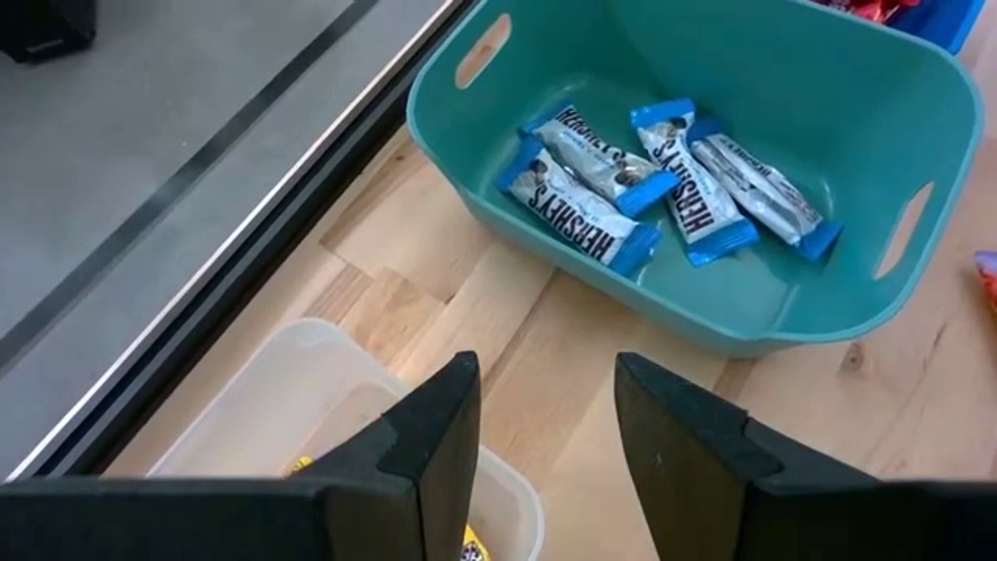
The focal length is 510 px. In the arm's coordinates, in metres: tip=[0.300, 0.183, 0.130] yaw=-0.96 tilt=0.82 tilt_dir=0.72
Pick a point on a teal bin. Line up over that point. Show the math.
Teal bin: pixel (838, 95)
Where the gripper would land: (560, 458)
Gap right in the image ~ 0.137 m
Gap up in the image ~ 0.148 m
Image right, in the arm's axes = (cos(yaw), sin(yaw)) = (cos(-0.96), sin(-0.96)) = (0.574, -0.819)
Image up, in the arm's axes = (-sin(yaw), cos(yaw)) = (0.819, 0.574)
Move = gap right * image right + gap up * image up = 0.137 * (0.574, -0.819) + 0.148 * (0.819, 0.574) = (0.200, -0.027) m
Target = tip + move = (0.300, 0.183) + (0.200, -0.027) = (0.500, 0.156) m
Length of the move = sqrt(0.200**2 + (-0.027)**2) = 0.202 m
Lined up to begin with (within 0.02 m)? 0.202 >= 0.02, so no
